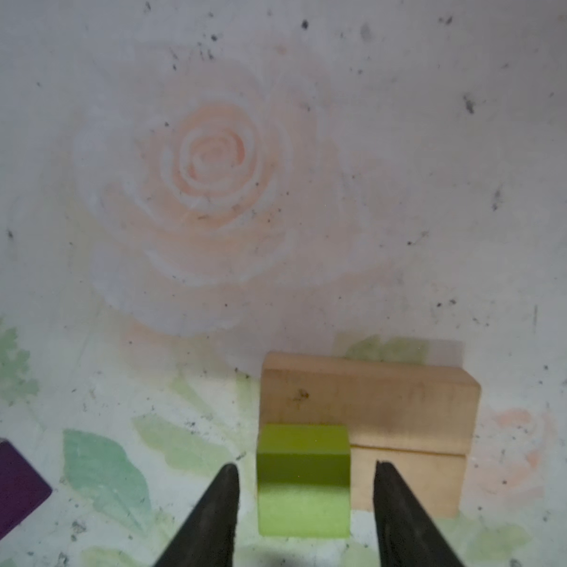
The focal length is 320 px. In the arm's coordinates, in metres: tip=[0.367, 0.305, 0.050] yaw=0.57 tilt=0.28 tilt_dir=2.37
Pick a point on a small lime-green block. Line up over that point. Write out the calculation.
Small lime-green block: at (304, 511)
Spot straight below the gripper: (303, 474)
Error right in the picture ≈ 0.000 m
Error up in the picture ≈ -0.012 m
Picture right, in the arm's axes = (cos(yaw), sin(yaw)) = (cos(0.57), sin(0.57)) = (0.842, 0.540)
Picture up, in the arm's axes = (-sin(yaw), cos(yaw)) = (-0.540, 0.842)
Move = error right · picture right + error up · picture up = 0.000 · (0.842, 0.540) + (-0.012) · (-0.540, 0.842) = (0.006, -0.010) m
New position = tip + move = (0.367, 0.305) + (0.006, -0.010) = (0.373, 0.295) m
Distance to move = √(0.006² + (-0.010)²) = 0.012 m
Lined up to begin with (within 0.02 m)? 0.012 < 0.02, so yes
